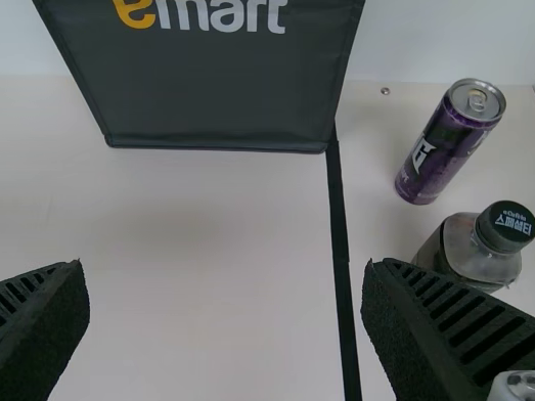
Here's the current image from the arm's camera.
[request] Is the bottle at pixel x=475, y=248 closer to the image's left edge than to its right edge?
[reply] No.
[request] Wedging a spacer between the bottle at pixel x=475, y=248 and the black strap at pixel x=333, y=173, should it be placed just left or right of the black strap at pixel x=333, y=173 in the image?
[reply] Right.
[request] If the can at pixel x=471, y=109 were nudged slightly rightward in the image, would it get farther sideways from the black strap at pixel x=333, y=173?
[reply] Yes.
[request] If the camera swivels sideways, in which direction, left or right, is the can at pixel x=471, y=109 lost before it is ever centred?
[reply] Left.
